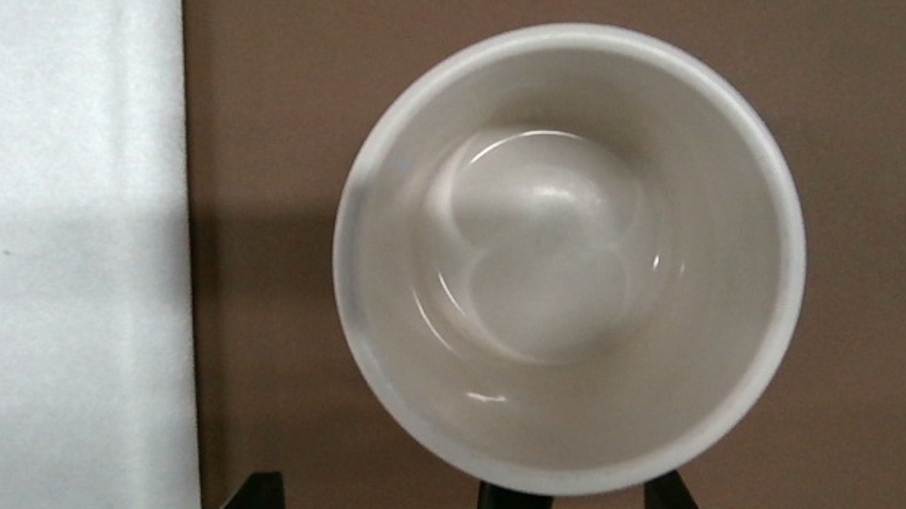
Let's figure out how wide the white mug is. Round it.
0.10 m.
